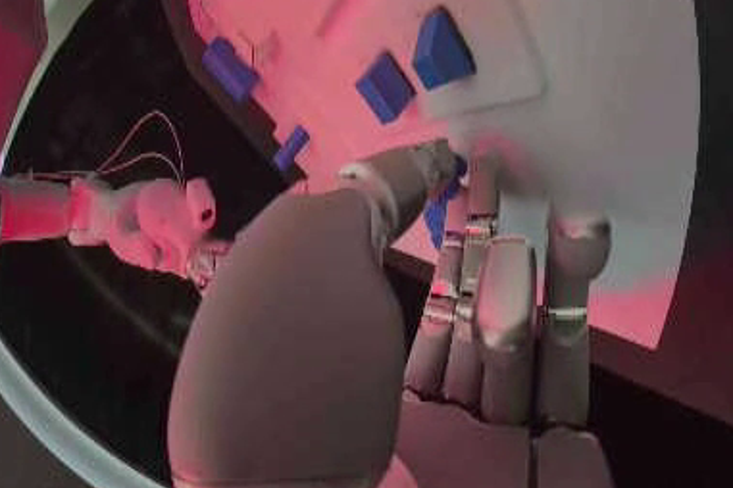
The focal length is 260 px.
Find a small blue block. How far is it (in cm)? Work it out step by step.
Location: (439, 56)
Opposite edges: (423, 22), (452, 80)
Span in the image = √((452 - 423)² + (80 - 22)²) = 65 px
Real span ≈ 2.1 cm
Depth = focal length × real span / span in the image = 260 × 2.1 / 65 = 8.4 cm
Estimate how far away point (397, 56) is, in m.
0.110
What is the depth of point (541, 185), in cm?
11.3
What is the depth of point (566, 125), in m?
0.082
